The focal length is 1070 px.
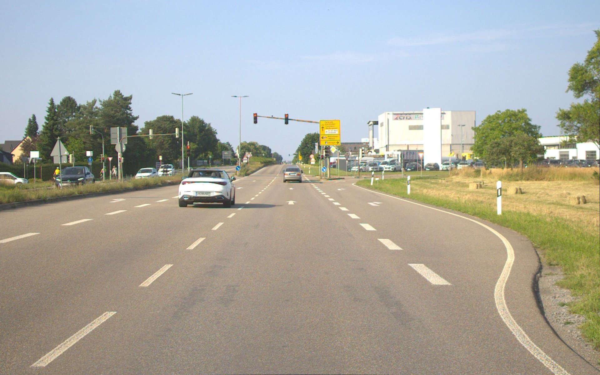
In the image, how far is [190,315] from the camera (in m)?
10.9

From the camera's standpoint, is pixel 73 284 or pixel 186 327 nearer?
pixel 186 327

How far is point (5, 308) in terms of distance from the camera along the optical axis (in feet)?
36.4

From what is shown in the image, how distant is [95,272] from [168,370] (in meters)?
6.98

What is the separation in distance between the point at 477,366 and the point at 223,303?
410 centimetres

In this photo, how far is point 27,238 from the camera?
2122 cm

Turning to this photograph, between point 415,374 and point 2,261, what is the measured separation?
32.9 ft

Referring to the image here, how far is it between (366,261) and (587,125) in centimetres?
5511

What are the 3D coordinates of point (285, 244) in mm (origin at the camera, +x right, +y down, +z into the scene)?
(-241, 1149, 20423)

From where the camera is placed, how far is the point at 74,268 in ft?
49.9

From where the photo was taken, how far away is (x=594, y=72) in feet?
215

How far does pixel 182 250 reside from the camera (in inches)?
734

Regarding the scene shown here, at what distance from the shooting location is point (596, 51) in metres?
64.0

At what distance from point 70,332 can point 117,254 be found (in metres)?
8.14

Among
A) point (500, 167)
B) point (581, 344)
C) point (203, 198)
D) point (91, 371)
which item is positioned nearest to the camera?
point (91, 371)

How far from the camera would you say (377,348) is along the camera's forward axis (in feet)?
29.7

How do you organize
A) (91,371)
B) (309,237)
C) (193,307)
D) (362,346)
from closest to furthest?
(91,371) < (362,346) < (193,307) < (309,237)

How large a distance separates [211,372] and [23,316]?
329 centimetres

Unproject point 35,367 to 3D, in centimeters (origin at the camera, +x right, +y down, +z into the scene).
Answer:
(-194, 135, 791)

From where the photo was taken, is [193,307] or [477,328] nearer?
[477,328]

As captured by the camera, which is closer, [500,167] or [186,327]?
[186,327]

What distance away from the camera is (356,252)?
18974 mm

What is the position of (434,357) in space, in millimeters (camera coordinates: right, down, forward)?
(1112, 1399, 8698)
